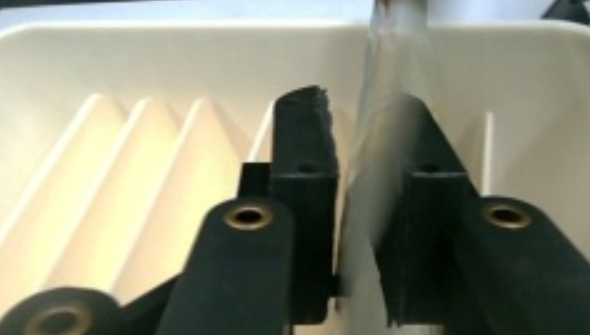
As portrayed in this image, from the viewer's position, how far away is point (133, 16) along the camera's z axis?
395 millimetres

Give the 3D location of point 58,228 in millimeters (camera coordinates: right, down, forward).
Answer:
(-90, 23, 209)

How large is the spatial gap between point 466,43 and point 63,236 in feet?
0.531

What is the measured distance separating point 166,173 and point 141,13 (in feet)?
0.776

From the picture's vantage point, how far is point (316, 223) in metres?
0.088

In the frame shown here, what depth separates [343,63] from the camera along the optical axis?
190 millimetres

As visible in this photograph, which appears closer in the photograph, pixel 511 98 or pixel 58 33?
pixel 511 98

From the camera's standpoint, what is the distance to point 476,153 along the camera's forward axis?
0.186 m

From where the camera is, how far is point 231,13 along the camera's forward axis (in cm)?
37.3

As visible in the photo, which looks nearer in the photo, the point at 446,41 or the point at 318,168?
the point at 318,168

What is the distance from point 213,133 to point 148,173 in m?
0.031

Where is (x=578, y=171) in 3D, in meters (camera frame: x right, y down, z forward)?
(0.091, 0.001, 0.171)

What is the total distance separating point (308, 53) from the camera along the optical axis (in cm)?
19.1

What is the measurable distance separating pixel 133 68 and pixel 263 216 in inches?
6.26

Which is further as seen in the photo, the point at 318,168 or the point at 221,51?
the point at 221,51

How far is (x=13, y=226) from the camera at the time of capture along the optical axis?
0.636 feet

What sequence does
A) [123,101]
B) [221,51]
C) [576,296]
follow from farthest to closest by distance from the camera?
[123,101], [221,51], [576,296]

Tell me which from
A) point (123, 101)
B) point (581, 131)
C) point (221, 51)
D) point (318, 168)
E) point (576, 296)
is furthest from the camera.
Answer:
point (123, 101)

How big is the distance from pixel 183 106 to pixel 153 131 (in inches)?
0.65

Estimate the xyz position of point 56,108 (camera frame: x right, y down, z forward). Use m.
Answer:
(-0.104, -0.026, 0.238)

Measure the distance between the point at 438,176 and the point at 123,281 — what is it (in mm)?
124

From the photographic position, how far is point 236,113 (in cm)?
22.1

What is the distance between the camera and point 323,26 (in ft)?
0.600
